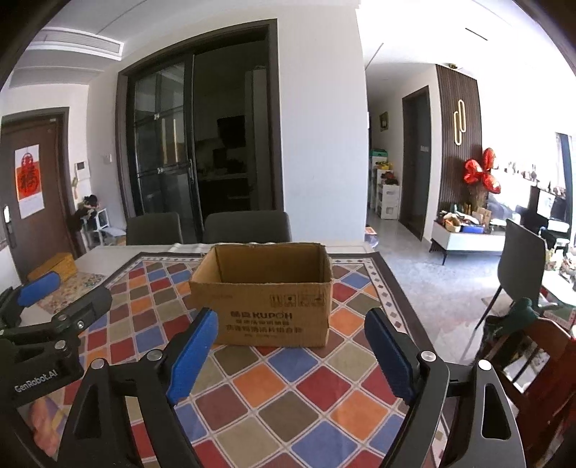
- Is pixel (152, 223) less than 0.5 m from the camera? (yes/no)
- no
- Estimate the distance from the camera to pixel (114, 198). (in meters) Tell me briefly.
- Around 1.61 m.
- Distance from camera to pixel (237, 179): does it exceed 7 m? (yes/no)
- no
- Camera distance of pixel (222, 107), in meters? Tell me briefly.
- Approximately 1.96 m.
- Depth order question: does pixel (197, 94) come after pixel (394, 350) going away from the camera? (yes/no)
- yes
- Work out how far pixel (237, 179) is from pixel (394, 350). (in meters) Tell me briefly.
- Around 3.02 m, point to point.
- how far away is pixel (359, 196) from the camera in this shot
(in meters) Tell me briefly.
- About 1.50 m from the camera.
- Estimate, in the real 3D scene, the distance from pixel (197, 94) to pixel (359, 196). (in meters) Tell me briefly.
- Estimated: 1.65 m.
